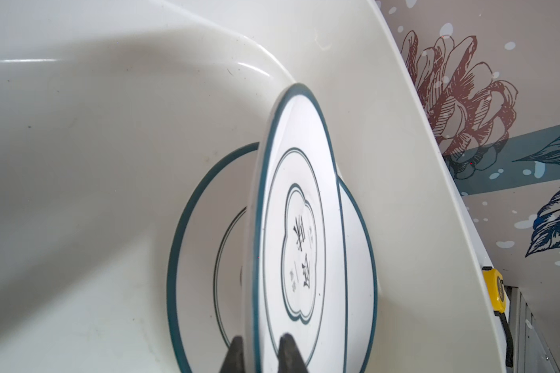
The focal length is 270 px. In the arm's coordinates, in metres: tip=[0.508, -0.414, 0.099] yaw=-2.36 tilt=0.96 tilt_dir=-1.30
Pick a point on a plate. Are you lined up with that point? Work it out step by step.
Plate: at (205, 321)
Spot straight below the gripper: (184, 328)
Offset right in the picture ≈ 0.011 m
Offset up in the picture ≈ 0.003 m
Picture right, in the arm's axes = (cos(yaw), sin(yaw)) = (cos(-2.36), sin(-2.36)) = (-0.710, -0.704)
Picture up, in the arm's axes = (-sin(yaw), cos(yaw)) = (0.704, -0.710)
Move = offset right · picture right + offset up · picture up = 0.011 · (-0.710, -0.704) + 0.003 · (0.704, -0.710) = (-0.006, -0.010) m
Goal = tip + move = (0.508, -0.414) + (-0.006, -0.010) = (0.502, -0.424) m
Distance to move = √((-0.006)² + (-0.010)²) = 0.012 m
Lined up (within 0.02 m)? 0.012 < 0.02, so yes
